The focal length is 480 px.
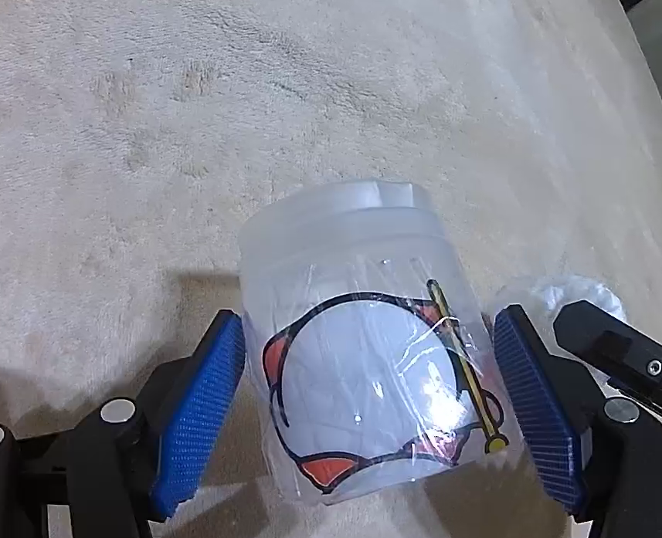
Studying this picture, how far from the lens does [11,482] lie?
0.204 ft

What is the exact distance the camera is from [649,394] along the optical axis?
0.140 metres

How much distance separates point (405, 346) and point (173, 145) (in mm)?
119

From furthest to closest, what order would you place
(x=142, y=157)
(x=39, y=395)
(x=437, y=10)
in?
(x=437, y=10), (x=142, y=157), (x=39, y=395)

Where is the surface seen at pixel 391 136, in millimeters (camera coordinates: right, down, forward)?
(30, -66, 232)

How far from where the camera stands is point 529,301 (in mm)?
168

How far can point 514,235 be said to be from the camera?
27.3 centimetres

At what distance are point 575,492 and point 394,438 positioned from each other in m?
0.039

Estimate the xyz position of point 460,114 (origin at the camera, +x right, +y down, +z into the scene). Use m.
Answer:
(0.076, -0.090, 0.262)

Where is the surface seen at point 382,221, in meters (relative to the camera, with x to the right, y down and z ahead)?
(0.013, -0.011, 0.116)

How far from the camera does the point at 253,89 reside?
7.52 inches

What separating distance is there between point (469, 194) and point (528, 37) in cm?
23.2

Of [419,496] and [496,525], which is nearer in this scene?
[419,496]

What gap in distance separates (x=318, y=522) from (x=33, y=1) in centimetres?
23.4

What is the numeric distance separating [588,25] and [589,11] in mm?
76

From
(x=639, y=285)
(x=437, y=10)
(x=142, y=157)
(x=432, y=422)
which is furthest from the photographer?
(x=639, y=285)

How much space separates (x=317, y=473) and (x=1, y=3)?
7.29 inches

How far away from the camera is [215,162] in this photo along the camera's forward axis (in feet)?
0.586

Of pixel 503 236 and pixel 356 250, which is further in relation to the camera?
pixel 503 236

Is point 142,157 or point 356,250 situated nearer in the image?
point 356,250

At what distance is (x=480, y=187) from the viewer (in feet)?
0.853

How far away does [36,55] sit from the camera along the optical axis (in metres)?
0.137

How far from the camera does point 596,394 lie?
0.082m
